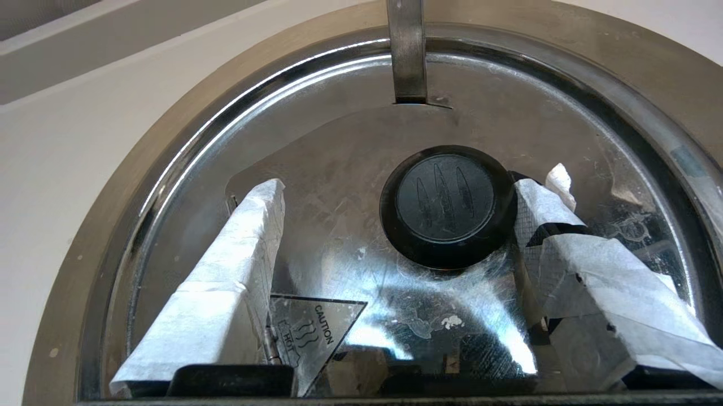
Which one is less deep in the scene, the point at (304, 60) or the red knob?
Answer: No red knob visible.
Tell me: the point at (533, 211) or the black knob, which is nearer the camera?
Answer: The point at (533, 211).
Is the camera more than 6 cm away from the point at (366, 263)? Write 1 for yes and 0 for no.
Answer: 1
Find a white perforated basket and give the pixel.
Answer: Not in this picture.
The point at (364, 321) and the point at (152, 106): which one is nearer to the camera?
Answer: The point at (364, 321).
